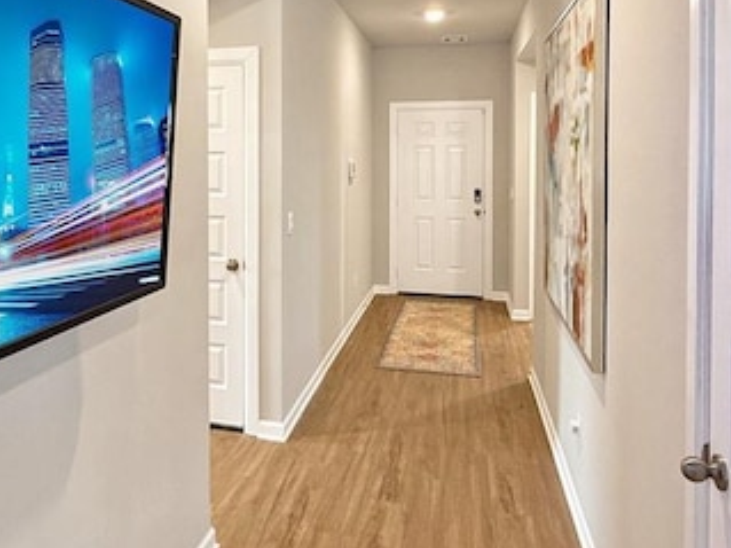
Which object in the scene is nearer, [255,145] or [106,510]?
[106,510]

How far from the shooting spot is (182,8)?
2248mm

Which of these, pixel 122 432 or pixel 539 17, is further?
pixel 539 17

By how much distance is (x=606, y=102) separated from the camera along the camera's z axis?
236 cm

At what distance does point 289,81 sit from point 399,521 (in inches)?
83.7

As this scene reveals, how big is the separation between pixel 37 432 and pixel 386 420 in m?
2.78

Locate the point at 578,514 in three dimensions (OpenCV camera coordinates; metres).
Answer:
(0.79, 0.91, 3.00)

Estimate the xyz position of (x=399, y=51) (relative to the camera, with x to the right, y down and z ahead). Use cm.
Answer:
(30, -216, 738)

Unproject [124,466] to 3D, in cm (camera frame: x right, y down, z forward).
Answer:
(-64, 51, 194)

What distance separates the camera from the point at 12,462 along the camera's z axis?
142 cm

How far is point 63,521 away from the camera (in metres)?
1.63

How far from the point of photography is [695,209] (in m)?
1.49

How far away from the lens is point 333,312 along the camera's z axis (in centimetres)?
529

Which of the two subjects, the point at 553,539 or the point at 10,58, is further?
the point at 553,539

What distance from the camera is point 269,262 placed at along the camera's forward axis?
12.0ft

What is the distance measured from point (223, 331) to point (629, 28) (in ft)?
7.81

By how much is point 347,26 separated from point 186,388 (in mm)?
3844

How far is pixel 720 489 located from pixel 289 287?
2679mm

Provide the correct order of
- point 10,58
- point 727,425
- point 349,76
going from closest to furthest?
1. point 10,58
2. point 727,425
3. point 349,76

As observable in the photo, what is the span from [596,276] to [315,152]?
2373mm

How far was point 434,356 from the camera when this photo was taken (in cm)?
545

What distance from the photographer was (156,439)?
2147mm

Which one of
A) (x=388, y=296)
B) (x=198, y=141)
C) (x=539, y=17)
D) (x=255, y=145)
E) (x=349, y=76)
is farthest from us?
(x=388, y=296)
